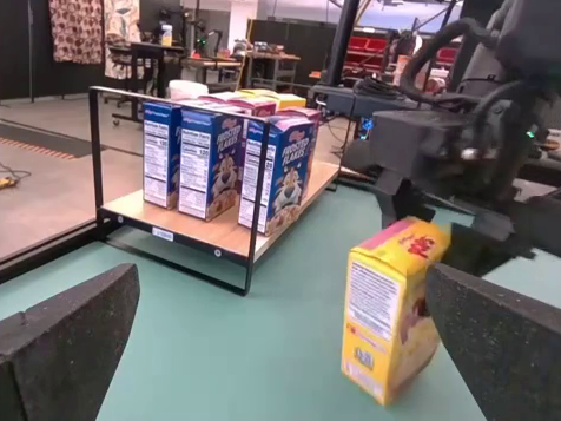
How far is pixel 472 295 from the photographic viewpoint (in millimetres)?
91

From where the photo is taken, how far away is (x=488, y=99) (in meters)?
0.212

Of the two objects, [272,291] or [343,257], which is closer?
[272,291]

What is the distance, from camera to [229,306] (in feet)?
1.196

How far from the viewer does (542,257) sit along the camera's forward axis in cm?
58.0

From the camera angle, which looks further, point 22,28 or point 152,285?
point 22,28

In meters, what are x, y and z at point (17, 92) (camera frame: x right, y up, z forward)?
(-2.924, 1.310, 3.988)

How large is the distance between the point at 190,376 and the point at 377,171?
8.13 inches

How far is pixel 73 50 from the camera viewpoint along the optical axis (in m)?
4.290

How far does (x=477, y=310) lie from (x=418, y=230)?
0.181 m

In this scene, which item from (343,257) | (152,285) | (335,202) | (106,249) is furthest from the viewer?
(335,202)

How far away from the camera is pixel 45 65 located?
13.704 ft

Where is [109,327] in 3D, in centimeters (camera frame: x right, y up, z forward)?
(-4.0, -2.7, 8.5)

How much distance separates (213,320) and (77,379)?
0.915 feet

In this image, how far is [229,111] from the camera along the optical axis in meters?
0.405

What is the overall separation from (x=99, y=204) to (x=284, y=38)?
4.683 m

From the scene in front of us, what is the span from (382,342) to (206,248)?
198 millimetres

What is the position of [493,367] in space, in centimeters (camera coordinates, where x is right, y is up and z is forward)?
(4.6, -3.4, 8.5)

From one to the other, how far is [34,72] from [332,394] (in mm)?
5049

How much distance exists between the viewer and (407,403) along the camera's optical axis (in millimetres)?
290

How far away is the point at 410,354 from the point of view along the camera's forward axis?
10.72 inches

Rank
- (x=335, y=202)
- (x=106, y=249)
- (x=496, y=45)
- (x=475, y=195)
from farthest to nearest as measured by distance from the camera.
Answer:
(x=335, y=202) → (x=106, y=249) → (x=475, y=195) → (x=496, y=45)

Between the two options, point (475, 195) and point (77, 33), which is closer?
point (475, 195)
